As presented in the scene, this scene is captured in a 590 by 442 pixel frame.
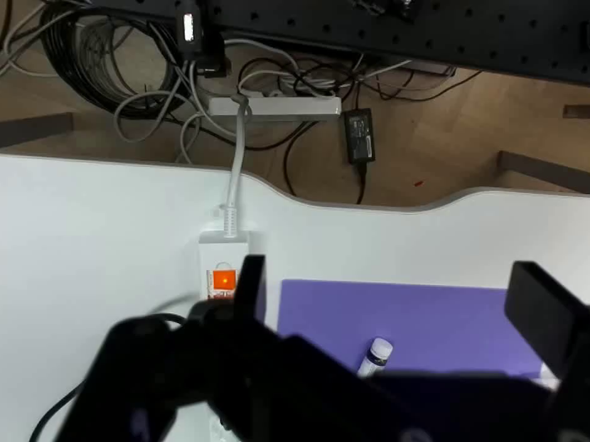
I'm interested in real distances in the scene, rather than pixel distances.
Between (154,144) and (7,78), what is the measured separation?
1.196 feet

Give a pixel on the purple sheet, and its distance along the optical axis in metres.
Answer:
(450, 318), 0.511 metres

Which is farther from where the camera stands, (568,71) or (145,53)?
(145,53)

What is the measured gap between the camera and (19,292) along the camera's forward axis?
0.465 meters

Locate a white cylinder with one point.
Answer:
(380, 352)

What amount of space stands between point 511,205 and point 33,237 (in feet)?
1.610

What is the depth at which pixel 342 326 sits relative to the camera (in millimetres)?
503

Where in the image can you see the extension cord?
(223, 248)

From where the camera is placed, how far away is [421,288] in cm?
49.8

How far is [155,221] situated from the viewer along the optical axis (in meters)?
0.455

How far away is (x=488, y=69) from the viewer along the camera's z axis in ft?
1.331

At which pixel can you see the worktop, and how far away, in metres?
[63, 246], 0.454 metres

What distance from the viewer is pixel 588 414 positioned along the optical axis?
0.074 m

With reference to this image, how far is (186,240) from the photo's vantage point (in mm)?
463

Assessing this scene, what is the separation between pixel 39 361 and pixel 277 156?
2.603ft

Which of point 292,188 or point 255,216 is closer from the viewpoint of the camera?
point 255,216

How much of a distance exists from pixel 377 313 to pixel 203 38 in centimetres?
33.1

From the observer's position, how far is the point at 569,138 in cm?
121.9

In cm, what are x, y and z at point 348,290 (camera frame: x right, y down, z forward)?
(5.9, 7.7, 49.2)

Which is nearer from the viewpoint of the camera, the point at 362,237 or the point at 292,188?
the point at 362,237

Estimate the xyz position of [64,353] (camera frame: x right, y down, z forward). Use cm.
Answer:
(-24.7, 14.3, 48.9)
